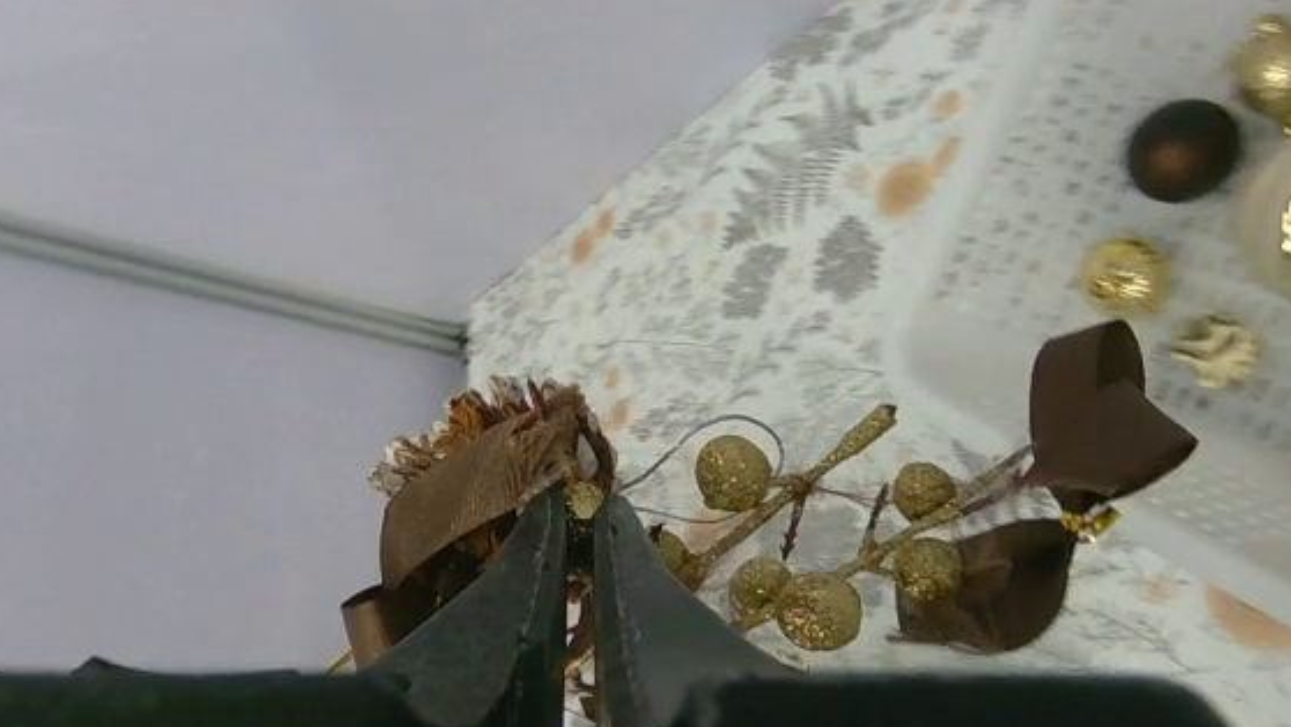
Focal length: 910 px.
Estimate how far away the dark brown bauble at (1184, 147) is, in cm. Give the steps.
True span: about 4.4 cm
Edges: (1184, 100), (1184, 200)
Span in pixels = 200 - 100 = 100 px
Depth = focal length * true span / span in pixels = 910 * 4.4 / 100 = 40.0 cm
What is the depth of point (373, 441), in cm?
107.0
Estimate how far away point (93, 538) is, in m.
0.868
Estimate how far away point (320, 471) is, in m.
1.021
